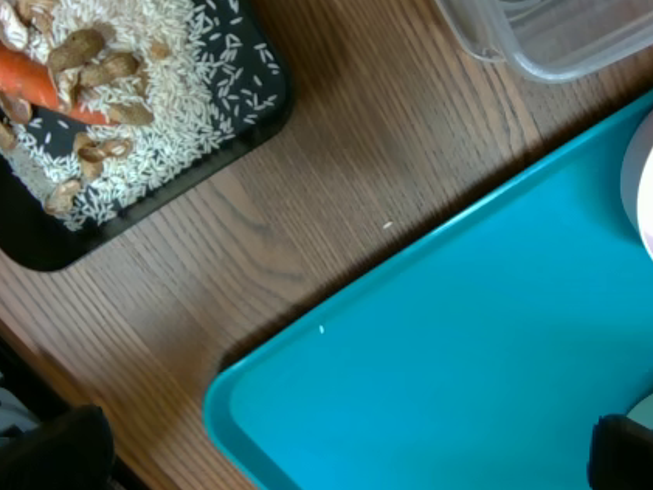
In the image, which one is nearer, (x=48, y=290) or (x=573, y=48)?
(x=573, y=48)

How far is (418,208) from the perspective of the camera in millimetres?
300

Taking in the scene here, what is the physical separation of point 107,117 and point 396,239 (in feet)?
0.577

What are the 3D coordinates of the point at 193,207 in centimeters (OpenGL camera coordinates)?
(-8.0, 2.3, -30.9)

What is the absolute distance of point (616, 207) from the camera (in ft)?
0.946

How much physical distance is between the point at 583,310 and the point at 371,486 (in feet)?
0.658

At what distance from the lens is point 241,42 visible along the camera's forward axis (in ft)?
0.886

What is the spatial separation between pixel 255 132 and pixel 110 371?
0.650ft

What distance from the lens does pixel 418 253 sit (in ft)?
0.996

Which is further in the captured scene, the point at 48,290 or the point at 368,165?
the point at 48,290

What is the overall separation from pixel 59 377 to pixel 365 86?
28.7 cm

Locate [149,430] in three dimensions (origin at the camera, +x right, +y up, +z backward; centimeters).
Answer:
(-12.9, -13.6, -37.1)

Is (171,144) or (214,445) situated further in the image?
(214,445)

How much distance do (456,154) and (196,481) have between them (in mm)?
307

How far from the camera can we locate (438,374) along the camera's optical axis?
33.5 centimetres

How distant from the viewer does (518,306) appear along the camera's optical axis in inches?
12.37

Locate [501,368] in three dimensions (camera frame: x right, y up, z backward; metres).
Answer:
(0.118, -0.083, -0.331)

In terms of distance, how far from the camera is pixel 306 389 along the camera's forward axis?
34.7 centimetres

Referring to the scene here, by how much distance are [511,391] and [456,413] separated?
0.040m

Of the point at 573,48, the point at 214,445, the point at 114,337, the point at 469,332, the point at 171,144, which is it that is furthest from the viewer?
the point at 214,445

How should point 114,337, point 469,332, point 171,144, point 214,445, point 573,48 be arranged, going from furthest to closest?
point 214,445 → point 114,337 → point 469,332 → point 171,144 → point 573,48

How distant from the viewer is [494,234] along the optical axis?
0.300m

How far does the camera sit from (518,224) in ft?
0.973
